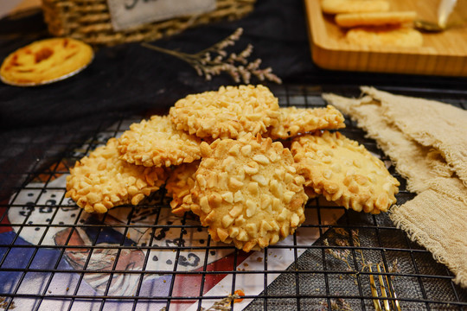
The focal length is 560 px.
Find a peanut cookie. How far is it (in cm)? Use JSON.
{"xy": [248, 192], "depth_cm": 29.4}
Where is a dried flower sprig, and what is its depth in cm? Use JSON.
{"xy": [223, 60], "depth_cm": 44.5}
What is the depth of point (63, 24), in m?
0.446
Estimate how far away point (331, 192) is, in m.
0.303
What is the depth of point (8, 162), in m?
0.374
